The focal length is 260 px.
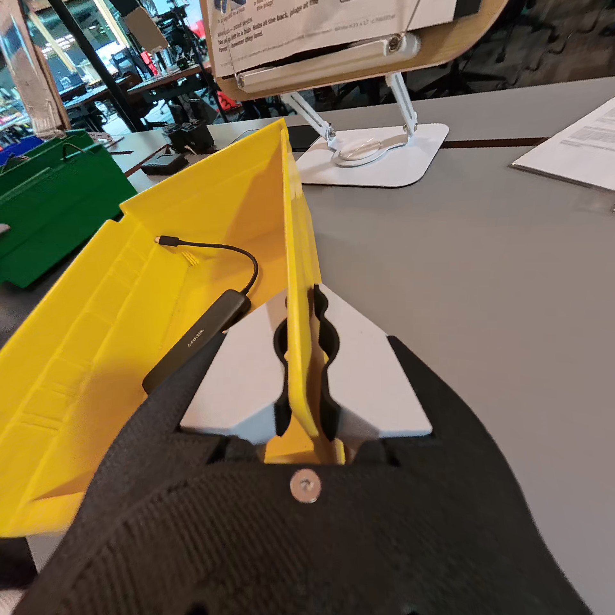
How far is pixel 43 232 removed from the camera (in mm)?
426

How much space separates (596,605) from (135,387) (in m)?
0.308

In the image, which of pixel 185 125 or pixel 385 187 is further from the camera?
pixel 185 125

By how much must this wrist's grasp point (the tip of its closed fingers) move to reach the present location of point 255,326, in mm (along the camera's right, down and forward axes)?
(-20, 22, -54)

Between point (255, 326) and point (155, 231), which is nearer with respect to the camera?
point (255, 326)

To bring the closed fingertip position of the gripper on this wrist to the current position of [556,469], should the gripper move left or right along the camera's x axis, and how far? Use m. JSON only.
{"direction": "right", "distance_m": 0.136}

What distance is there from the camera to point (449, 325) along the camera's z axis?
20.7cm

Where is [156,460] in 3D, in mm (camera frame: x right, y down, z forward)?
(-34, 34, 58)

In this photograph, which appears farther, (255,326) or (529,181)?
(529,181)

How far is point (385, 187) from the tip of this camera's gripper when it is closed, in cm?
26.0

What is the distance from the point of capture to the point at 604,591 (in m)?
0.115

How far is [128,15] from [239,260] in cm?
295.7

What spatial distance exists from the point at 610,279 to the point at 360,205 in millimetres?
240

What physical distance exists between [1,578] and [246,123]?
2.847ft

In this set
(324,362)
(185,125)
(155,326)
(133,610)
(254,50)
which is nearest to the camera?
(133,610)

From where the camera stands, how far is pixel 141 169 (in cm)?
71.6

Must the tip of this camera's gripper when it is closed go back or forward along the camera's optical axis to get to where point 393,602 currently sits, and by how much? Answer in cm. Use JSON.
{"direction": "back", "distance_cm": 11.5}

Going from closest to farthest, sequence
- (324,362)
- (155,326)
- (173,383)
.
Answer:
(173,383) < (324,362) < (155,326)

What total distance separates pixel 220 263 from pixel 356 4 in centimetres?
27.0

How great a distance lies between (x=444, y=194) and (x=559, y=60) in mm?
2935

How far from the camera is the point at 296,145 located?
51.3cm

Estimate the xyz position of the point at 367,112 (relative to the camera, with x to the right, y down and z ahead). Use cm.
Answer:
(12.0, -38.6, 51.1)

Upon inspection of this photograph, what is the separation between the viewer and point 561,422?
0.501 ft

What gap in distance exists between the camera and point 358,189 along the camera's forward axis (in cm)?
35.9

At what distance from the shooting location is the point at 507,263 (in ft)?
0.738

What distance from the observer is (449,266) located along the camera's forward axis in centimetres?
24.1

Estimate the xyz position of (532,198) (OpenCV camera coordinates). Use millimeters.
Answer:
(228, -110, 261)
